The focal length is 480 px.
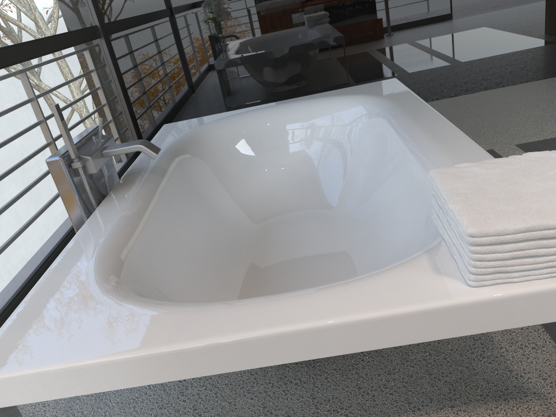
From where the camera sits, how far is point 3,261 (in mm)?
2938

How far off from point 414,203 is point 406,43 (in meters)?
2.46

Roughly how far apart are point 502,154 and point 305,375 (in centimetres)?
184

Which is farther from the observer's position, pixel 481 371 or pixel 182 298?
pixel 182 298

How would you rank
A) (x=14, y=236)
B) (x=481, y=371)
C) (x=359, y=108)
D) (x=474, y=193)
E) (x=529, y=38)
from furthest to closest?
(x=14, y=236)
(x=529, y=38)
(x=359, y=108)
(x=481, y=371)
(x=474, y=193)

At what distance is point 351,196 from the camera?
2.33 m

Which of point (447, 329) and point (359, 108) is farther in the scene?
point (359, 108)

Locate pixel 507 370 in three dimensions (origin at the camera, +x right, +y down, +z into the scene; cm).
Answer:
(64, 47, 135)

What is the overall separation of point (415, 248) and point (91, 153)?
1.18 m

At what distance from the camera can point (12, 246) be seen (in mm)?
3029

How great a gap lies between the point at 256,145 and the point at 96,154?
0.98 meters

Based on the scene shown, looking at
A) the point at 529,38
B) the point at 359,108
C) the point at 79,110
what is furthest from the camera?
the point at 79,110

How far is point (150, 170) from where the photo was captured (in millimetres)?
2012

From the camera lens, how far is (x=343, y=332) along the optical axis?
920 mm

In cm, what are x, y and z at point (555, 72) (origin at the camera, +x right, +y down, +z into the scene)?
(217, -103, 377)

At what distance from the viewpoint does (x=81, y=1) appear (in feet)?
21.5

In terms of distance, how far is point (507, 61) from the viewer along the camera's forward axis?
374 centimetres

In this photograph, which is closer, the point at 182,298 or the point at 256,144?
the point at 182,298

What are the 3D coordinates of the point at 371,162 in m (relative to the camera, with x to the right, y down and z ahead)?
(0.44, -0.19, 2.24)

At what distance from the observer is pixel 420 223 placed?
153 centimetres

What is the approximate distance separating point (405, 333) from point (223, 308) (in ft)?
1.23

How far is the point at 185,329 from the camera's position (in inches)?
38.5

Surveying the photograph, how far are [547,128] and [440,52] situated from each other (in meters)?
1.16
